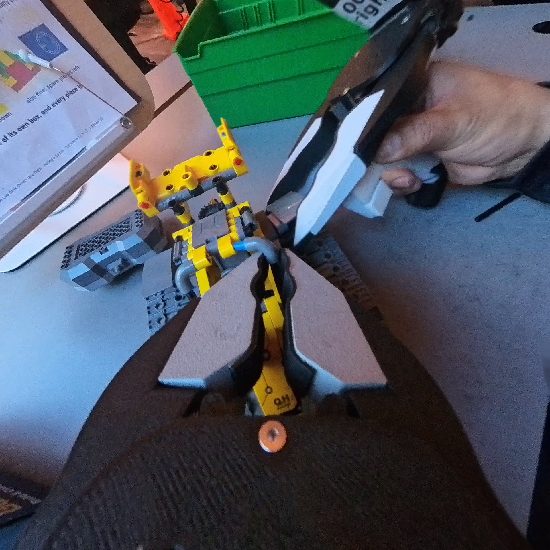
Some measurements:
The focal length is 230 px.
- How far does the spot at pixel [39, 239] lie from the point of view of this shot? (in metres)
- Somewhere near 0.316 metres.
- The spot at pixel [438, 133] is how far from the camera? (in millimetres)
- 145 millimetres or so.
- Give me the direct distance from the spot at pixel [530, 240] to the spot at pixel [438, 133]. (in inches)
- Approximately 5.2 inches.
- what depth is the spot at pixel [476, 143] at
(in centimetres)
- 15.2 centimetres or so.
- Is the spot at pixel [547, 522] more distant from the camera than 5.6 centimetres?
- Yes.
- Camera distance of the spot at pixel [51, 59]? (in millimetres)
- Its depth is about 240 millimetres.
